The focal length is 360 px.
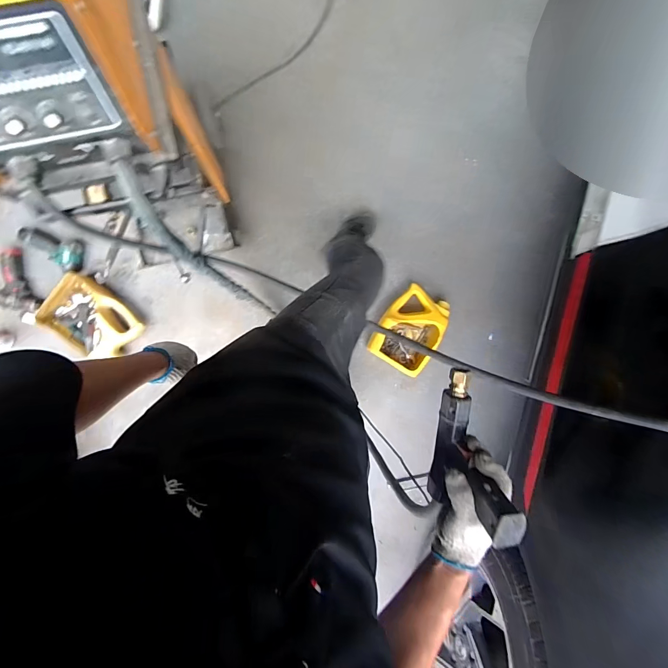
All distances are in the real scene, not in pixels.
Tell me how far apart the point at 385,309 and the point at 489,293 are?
0.42 m

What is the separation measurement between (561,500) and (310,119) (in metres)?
1.47

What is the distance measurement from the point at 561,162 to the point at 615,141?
0.16 metres

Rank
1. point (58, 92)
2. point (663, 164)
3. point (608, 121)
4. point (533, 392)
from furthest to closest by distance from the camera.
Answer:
1. point (608, 121)
2. point (663, 164)
3. point (533, 392)
4. point (58, 92)

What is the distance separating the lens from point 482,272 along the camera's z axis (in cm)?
140.3

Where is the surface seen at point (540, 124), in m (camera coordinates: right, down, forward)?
(0.676, -0.688, 1.175)

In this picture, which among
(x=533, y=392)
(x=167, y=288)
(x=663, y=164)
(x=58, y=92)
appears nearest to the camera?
(x=58, y=92)

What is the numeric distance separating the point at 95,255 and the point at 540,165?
1539 millimetres

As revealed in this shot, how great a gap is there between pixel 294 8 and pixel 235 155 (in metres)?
0.53

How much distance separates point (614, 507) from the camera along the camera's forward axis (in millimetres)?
708

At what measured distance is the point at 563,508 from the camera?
0.76 meters

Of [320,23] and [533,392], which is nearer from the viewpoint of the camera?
[533,392]

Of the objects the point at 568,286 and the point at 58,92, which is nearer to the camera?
the point at 58,92

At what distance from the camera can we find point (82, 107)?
0.56 m

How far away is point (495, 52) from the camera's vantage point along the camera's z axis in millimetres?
1289

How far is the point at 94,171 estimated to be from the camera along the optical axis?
670mm

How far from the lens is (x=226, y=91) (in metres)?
1.23

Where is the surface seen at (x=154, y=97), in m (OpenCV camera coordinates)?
(-0.349, -0.462, 0.698)

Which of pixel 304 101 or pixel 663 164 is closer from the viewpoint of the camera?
pixel 663 164

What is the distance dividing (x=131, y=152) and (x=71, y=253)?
0.78 m

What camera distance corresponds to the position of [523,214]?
126.7cm

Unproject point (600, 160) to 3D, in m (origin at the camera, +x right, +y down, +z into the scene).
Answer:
(0.761, -0.497, 1.025)

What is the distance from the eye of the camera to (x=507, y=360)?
4.377 feet
